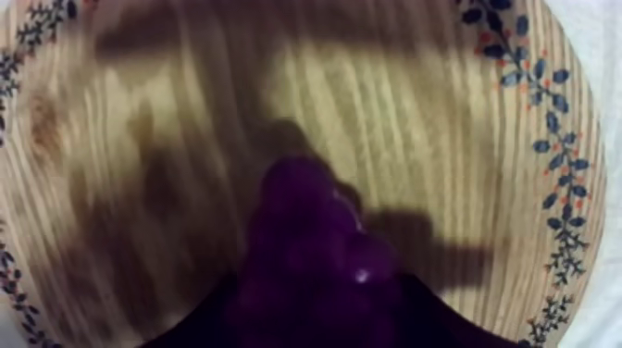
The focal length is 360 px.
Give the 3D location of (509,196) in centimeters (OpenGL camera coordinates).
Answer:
(8.4, -0.8, -13.4)

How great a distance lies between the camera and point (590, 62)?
0.394 ft

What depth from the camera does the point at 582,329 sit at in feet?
0.568

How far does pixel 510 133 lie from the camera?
12.5 cm

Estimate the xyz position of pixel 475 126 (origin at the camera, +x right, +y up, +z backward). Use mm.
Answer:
(62, 19, -124)

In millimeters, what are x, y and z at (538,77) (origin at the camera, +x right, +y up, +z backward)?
(91, 40, -118)

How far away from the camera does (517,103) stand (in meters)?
0.122

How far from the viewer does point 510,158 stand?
0.423 feet

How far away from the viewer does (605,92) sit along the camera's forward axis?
124 mm

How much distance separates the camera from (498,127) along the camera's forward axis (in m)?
0.125

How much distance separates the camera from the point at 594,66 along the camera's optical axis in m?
0.120

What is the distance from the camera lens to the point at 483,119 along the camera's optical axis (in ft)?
0.406
